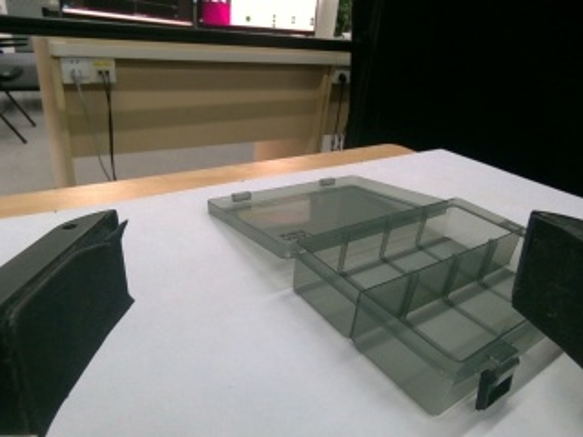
Estimate depth: the surface at [558, 110]. Answer in millimetres. No need to be exact.
=> 892
What's the distance to the surface at [554, 193] from the camera position? Answer in millimetres. No need to be exact.
=> 534
nearer the camera? the surface at [15, 57] or the surface at [150, 66]
=> surface at [150, 66]
